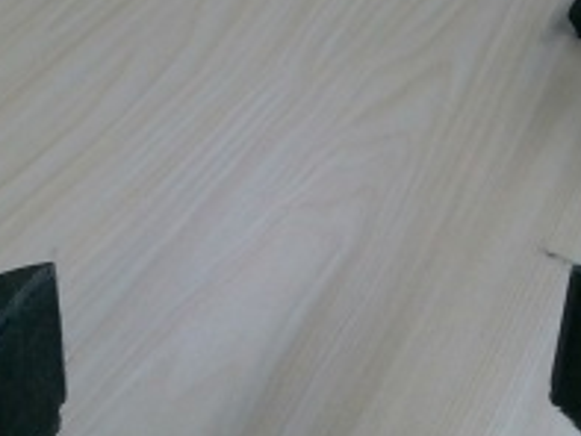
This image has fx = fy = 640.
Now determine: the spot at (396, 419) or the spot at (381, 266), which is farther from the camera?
The spot at (381, 266).
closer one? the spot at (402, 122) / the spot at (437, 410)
The spot at (437, 410).
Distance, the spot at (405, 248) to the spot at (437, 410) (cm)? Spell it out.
Seven centimetres.
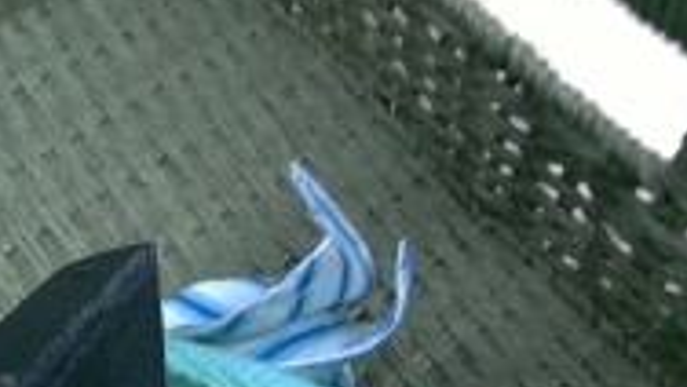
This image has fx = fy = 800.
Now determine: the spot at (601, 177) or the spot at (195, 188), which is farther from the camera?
The spot at (195, 188).
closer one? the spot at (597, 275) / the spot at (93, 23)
The spot at (597, 275).
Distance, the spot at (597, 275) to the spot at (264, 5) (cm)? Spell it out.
Fourteen centimetres.
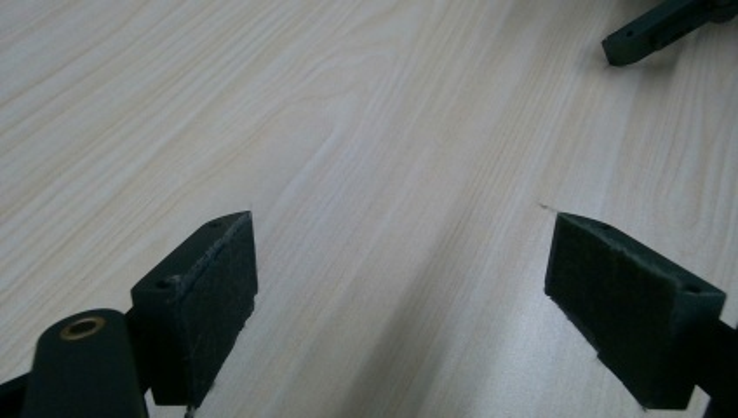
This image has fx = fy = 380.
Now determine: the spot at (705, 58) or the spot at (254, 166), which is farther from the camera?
The spot at (705, 58).
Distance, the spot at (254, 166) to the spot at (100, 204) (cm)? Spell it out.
Six centimetres.
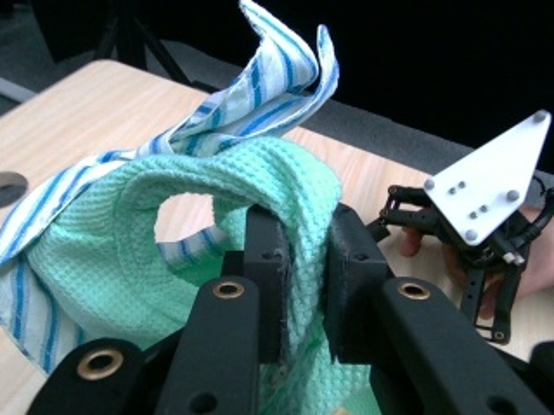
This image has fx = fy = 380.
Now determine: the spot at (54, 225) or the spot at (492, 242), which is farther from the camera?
The spot at (492, 242).
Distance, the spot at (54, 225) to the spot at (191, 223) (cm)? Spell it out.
Twenty-five centimetres.
